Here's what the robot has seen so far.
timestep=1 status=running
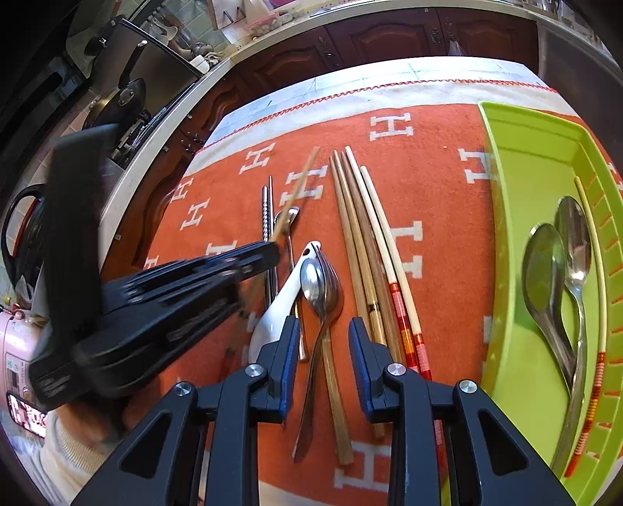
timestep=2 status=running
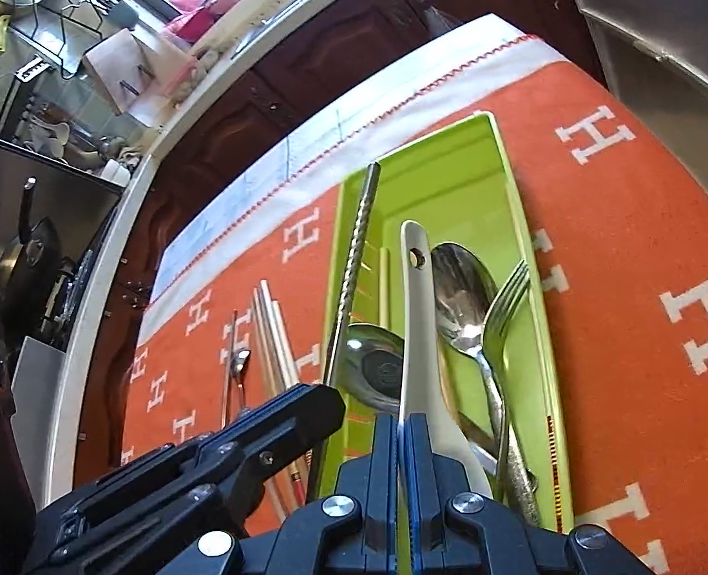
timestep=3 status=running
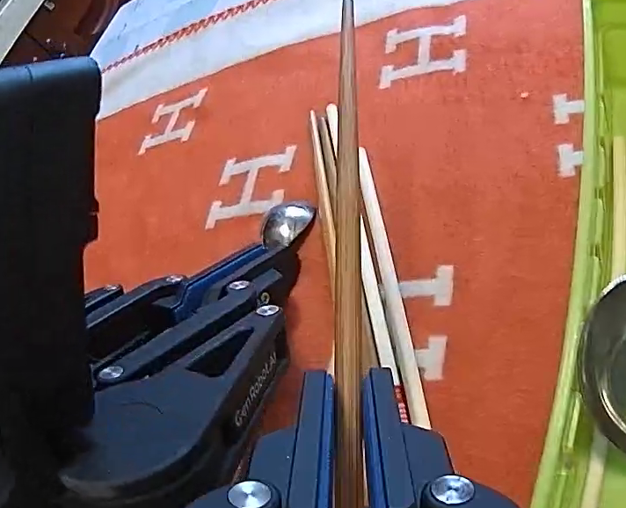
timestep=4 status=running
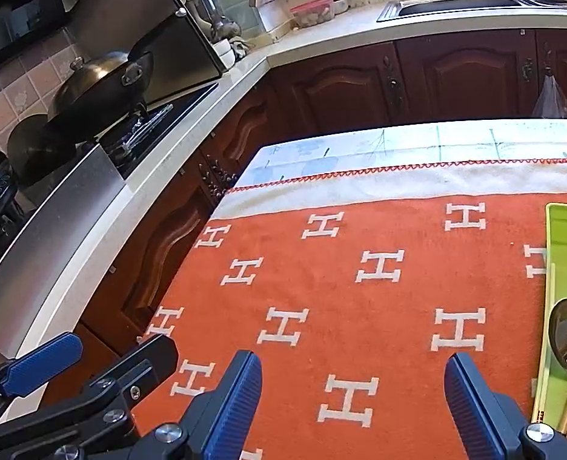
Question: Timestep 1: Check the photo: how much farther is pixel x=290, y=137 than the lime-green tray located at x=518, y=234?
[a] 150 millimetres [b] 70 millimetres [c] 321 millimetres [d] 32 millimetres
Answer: [a]

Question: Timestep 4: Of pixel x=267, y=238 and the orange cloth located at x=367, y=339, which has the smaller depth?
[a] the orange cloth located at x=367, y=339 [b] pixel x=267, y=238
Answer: [a]

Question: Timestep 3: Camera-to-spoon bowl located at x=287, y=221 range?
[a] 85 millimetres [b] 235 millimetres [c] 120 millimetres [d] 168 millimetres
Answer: [b]

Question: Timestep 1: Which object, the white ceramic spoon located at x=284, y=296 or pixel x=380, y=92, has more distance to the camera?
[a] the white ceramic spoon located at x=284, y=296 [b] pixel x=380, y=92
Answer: [b]

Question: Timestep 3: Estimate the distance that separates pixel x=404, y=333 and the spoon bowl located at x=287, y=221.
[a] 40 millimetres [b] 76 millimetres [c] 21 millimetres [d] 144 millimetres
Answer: [b]

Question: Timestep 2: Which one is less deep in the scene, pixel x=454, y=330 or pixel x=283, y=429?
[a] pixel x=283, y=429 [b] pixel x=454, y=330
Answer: [a]

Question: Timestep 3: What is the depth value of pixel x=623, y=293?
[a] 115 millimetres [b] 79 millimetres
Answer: [a]

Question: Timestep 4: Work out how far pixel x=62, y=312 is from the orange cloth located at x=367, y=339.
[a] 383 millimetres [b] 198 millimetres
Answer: [a]

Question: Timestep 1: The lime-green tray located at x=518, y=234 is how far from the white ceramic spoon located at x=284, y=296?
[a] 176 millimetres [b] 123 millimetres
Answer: [a]

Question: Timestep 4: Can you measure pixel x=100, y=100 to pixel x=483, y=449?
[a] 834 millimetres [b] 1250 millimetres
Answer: [a]

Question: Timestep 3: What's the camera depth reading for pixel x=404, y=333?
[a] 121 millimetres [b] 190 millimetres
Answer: [b]

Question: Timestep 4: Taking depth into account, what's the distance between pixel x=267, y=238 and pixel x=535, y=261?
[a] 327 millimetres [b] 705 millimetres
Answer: [a]

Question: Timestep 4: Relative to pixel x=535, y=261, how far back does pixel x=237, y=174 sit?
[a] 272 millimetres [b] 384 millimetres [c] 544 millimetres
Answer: [c]

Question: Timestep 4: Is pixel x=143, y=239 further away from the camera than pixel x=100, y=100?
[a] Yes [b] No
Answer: [b]

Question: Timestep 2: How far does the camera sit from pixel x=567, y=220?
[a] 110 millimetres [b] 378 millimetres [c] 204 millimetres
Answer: [c]

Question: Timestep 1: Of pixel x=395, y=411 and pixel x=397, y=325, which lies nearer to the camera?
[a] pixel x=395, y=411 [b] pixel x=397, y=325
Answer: [a]

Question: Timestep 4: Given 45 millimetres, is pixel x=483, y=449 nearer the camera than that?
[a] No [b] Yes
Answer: [a]

